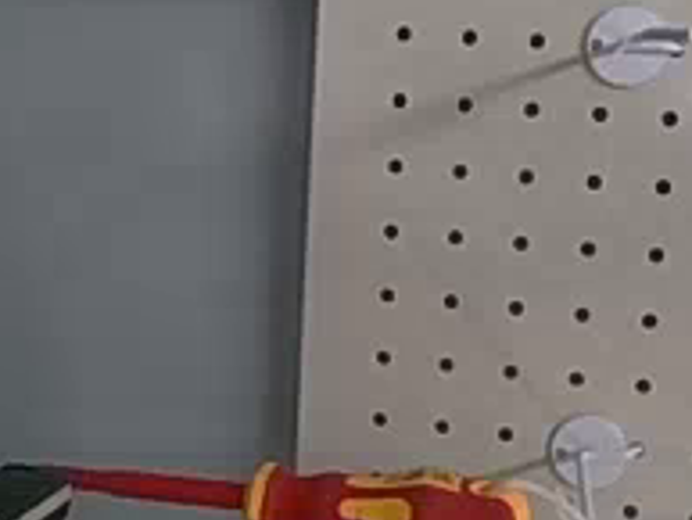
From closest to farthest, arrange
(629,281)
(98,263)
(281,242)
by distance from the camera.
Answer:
(629,281), (281,242), (98,263)

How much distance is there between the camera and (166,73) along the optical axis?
0.40 metres

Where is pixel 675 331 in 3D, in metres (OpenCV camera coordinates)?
(0.142, 0.031, 0.324)

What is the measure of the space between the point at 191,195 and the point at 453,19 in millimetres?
161

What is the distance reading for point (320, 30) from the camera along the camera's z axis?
0.35 m

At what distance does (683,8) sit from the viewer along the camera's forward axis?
305mm

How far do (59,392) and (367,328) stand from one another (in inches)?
7.34

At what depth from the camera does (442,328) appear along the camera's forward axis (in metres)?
0.35

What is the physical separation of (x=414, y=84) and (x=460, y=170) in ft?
0.14

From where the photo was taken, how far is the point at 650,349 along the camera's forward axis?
0.33m

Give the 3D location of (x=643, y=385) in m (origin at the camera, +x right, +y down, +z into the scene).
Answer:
(0.132, 0.056, 0.334)

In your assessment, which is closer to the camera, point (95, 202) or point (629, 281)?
point (629, 281)

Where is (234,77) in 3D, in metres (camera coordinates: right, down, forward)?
(-0.054, -0.091, 0.388)

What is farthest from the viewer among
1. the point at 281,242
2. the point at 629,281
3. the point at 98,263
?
the point at 98,263

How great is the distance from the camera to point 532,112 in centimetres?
33.0

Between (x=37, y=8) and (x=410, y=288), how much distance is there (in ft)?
0.79

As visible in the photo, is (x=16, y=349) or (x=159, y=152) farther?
(x=16, y=349)

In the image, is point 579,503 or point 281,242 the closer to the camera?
point 579,503

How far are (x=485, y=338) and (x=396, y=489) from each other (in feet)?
0.31

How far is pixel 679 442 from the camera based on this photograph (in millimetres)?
331

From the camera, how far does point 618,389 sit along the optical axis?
334 mm

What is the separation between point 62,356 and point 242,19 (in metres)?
0.20

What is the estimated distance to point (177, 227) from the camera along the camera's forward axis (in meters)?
0.41
